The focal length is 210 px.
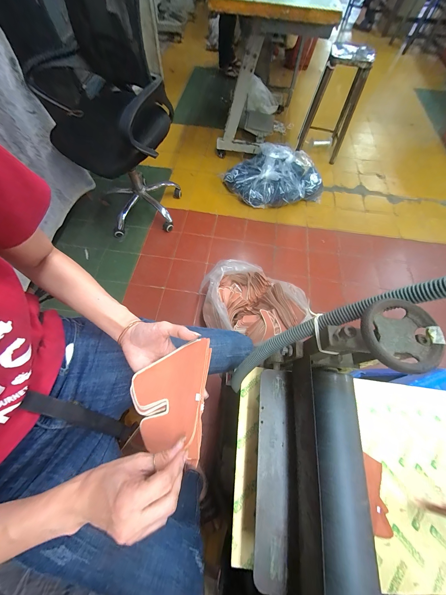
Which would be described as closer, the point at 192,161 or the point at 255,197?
the point at 255,197

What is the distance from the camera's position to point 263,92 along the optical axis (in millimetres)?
1563

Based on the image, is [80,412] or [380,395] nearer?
[80,412]

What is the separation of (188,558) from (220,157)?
6.156 feet

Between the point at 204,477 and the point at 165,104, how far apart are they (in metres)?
1.47

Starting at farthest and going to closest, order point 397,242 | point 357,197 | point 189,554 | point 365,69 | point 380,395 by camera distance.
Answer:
point 357,197 → point 397,242 → point 365,69 → point 380,395 → point 189,554

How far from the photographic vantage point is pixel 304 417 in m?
0.34

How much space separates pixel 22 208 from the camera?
24.1cm

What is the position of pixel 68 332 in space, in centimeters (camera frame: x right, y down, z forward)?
(-27.9, 6.4, 37.9)

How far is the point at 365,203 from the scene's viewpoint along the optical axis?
134.3 cm

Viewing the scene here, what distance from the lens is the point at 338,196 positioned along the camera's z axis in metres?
1.38

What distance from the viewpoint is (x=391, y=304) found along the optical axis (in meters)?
0.24

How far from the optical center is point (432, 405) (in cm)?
50.0

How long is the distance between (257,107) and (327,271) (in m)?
1.31

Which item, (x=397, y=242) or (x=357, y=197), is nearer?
(x=397, y=242)

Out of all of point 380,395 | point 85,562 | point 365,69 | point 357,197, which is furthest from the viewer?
point 357,197

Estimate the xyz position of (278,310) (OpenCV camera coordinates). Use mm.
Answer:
(244, 54, 913)

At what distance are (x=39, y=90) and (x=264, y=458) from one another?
5.014 feet

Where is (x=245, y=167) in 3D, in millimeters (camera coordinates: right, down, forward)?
(142, -819, 1323)

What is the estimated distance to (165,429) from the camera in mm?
289

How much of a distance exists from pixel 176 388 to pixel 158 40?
2.75 meters

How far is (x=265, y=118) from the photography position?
1.46 m

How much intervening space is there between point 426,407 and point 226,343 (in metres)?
0.50
